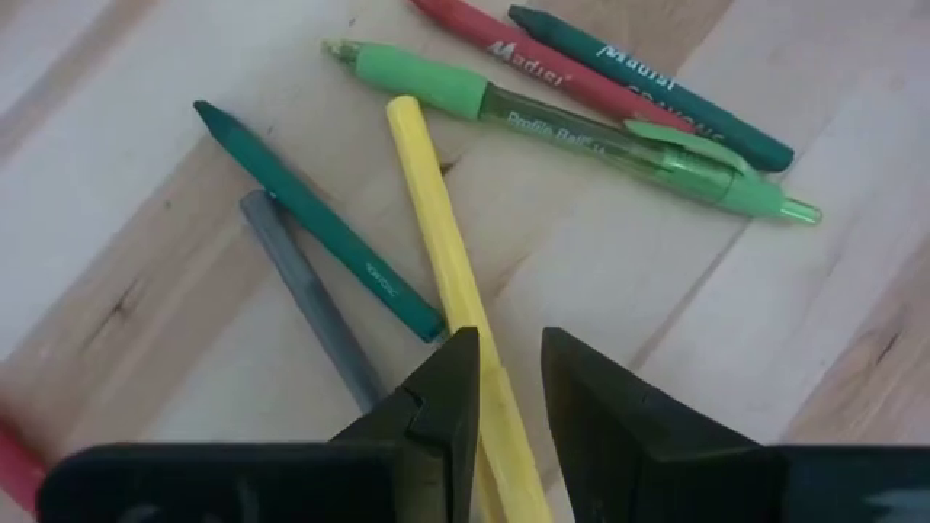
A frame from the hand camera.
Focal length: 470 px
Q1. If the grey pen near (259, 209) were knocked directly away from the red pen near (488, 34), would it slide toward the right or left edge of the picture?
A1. Left.

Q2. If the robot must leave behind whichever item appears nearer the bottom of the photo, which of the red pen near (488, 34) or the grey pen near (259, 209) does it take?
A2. The red pen.

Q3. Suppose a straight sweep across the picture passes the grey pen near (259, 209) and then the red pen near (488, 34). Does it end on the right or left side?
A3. Right.

